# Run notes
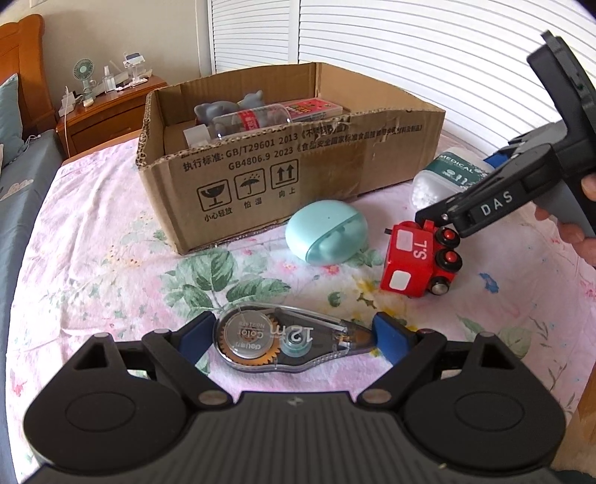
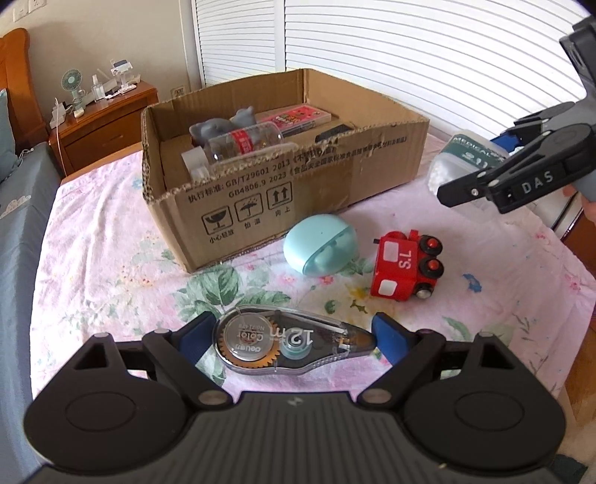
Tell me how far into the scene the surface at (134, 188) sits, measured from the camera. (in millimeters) approximately 294 mm
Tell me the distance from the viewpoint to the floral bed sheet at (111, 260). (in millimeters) approximately 222 mm
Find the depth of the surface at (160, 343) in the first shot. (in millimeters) approximately 84 mm
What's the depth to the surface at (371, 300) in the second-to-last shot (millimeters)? approximately 169 mm
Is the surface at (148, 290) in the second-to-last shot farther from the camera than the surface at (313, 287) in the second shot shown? no
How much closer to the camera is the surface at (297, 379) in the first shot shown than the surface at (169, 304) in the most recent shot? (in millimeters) 61 mm
